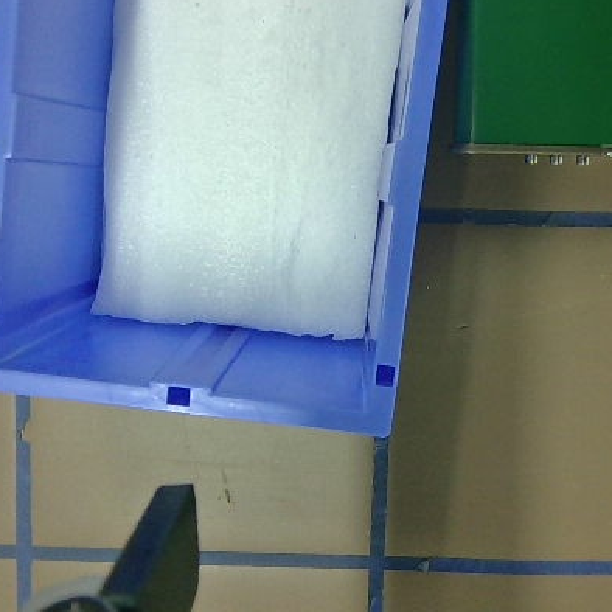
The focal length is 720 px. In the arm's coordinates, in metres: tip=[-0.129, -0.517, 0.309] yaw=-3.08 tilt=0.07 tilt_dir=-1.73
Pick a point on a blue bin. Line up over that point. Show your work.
Blue bin: pixel (38, 344)
Spot straight below the gripper: (379, 347)
Offset right in the picture ≈ -0.177 m
Offset up in the picture ≈ -0.002 m
Picture right, in the arm's axes = (cos(yaw), sin(yaw)) = (cos(-3.08), sin(-3.08)) = (-0.998, -0.062)
Picture up, in the arm's axes = (-sin(yaw), cos(yaw)) = (0.062, -0.998)
Move = offset right × picture right + offset up × picture up = -0.177 × (-0.998, -0.062) + (-0.002) × (0.062, -0.998) = (0.177, 0.013) m
Target = tip + move = (-0.129, -0.517) + (0.177, 0.013) = (0.048, -0.504) m
Length of the move = √(0.177² + 0.013²) = 0.177 m
Lined up already (within 0.02 m)? 0.177 ≥ 0.02, so no
